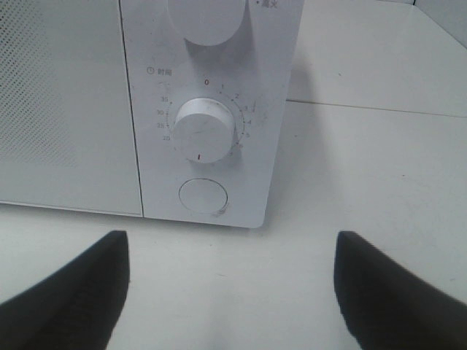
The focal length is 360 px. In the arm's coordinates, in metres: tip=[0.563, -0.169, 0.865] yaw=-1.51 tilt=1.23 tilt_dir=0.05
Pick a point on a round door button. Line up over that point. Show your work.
Round door button: pixel (203, 197)
Going straight down, the gripper lands: below the image
Gap right in the image: about -0.017 m
Gap up in the image: about 0.114 m
Image right, in the arm's axes = (cos(yaw), sin(yaw)) = (cos(-1.51), sin(-1.51)) = (0.061, -0.998)
Image up, in the arm's axes = (-sin(yaw), cos(yaw)) = (0.998, 0.061)
Move = gap right * image right + gap up * image up = -0.017 * (0.061, -0.998) + 0.114 * (0.998, 0.061) = (0.113, 0.024) m
Target = tip + move = (0.563, -0.169) + (0.113, 0.024) = (0.676, -0.145) m
Distance to move = sqrt(0.113^2 + 0.024^2) = 0.116 m
Lined up before moving (within 0.02 m)? 0.116 >= 0.02, so no
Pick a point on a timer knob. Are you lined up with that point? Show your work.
Timer knob: pixel (204, 130)
Going straight down, the gripper lands: below the image
Gap right in the image: about -0.015 m
Gap up in the image: about 0.101 m
Image right, in the arm's axes = (cos(yaw), sin(yaw)) = (cos(-1.51), sin(-1.51)) = (0.061, -0.998)
Image up, in the arm's axes = (-sin(yaw), cos(yaw)) = (0.998, 0.061)
Move = gap right * image right + gap up * image up = -0.015 * (0.061, -0.998) + 0.101 * (0.998, 0.061) = (0.100, 0.021) m
Target = tip + move = (0.563, -0.169) + (0.100, 0.021) = (0.663, -0.148) m
Distance to move = sqrt(0.100^2 + 0.021^2) = 0.102 m
Lined up (within 0.02 m)? 0.102 >= 0.02, so no
